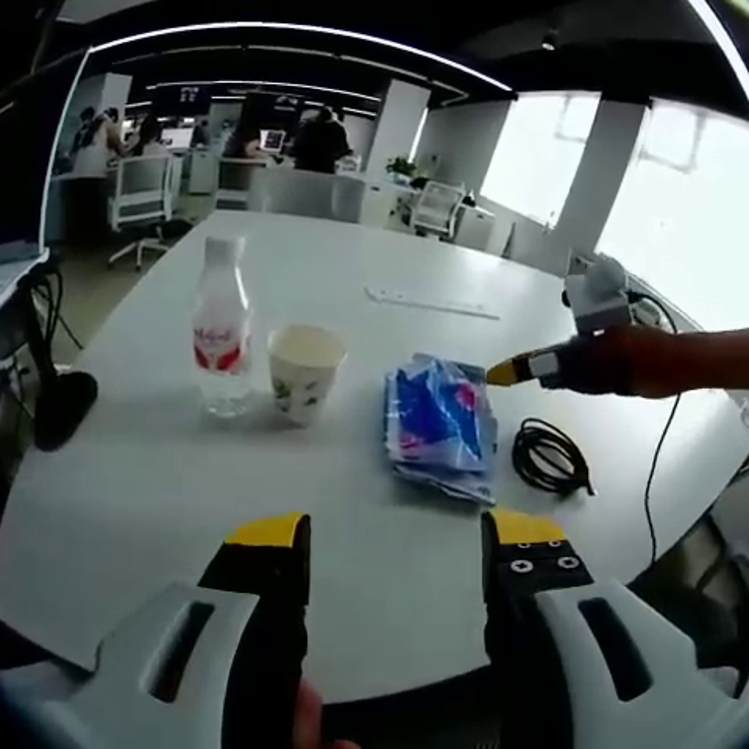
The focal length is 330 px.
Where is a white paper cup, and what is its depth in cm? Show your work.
Position in the image: (305, 351)
Endpoints: (280, 410), (315, 328)
Span in pixels = √((315 - 280)² + (410 - 328)²) = 89 px
Actual span ≈ 8.6 cm
Depth = focal length × actual span / span in pixels = 330 × 8.6 / 89 = 31.9 cm
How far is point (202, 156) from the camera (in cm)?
342.0
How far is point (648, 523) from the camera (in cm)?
31.0
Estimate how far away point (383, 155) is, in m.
4.833
